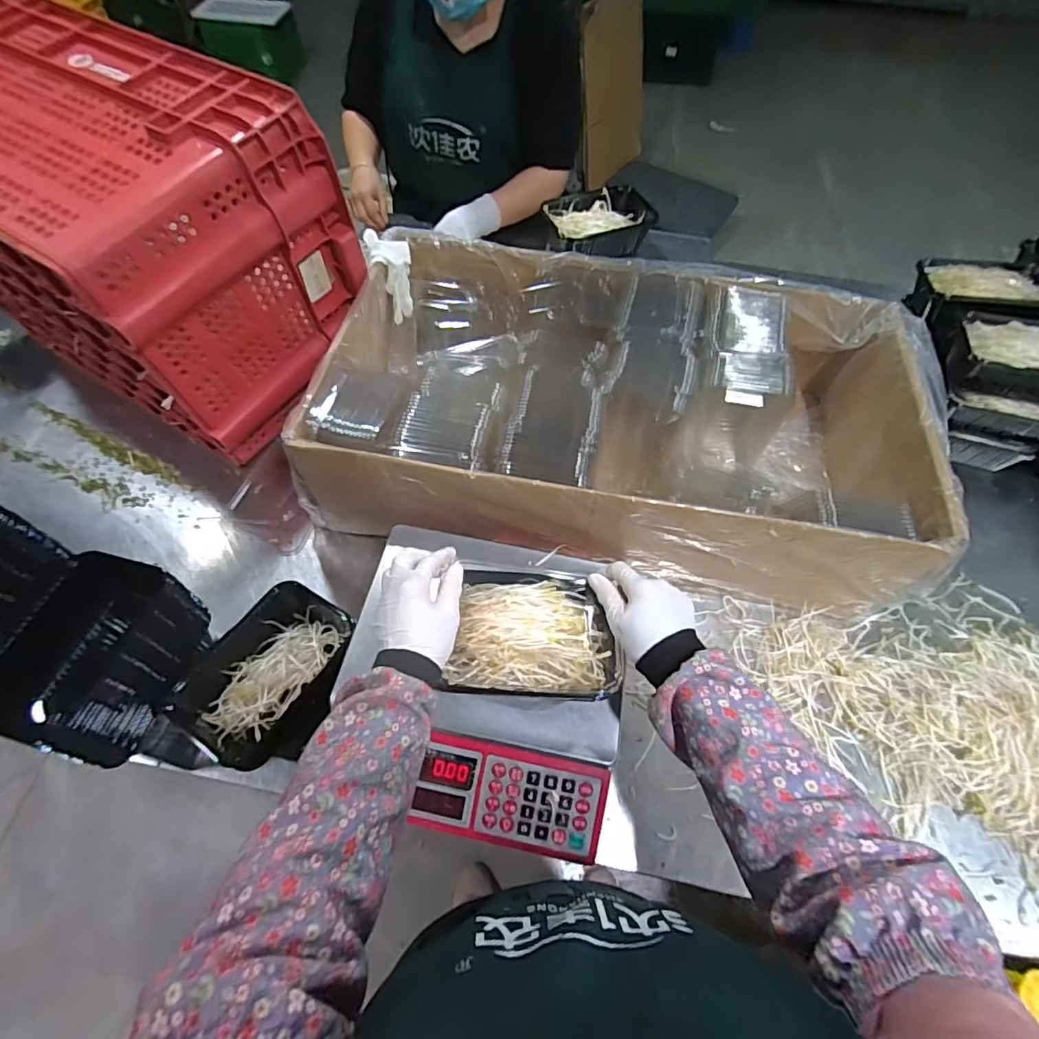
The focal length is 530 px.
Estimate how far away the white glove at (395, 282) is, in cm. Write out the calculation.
Opposite edges: (373, 230), (397, 324)
Real size ≈ 14.4 cm
Size in pixels = √((397 - 373)² + (324 - 230)²) = 97 px
Depth = focal length × real size / size in pixels = 530 × 14.4 / 97 = 78.7 cm
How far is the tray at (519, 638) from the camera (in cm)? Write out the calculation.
Opposite edges: (443, 675), (616, 675)
Real size ≈ 17.1 cm
Size in pixels = 616 - 443 = 173 px
Depth = focal length × real size / size in pixels = 530 × 17.1 / 173 = 52.4 cm
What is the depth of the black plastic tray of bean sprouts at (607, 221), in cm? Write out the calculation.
Opposite edges: (549, 229), (657, 214)
Real size ≈ 18.8 cm
Size in pixels = √((657 - 549)² + (229 - 214)²) = 109 px
Depth = focal length × real size / size in pixels = 530 × 18.8 / 109 = 91.4 cm
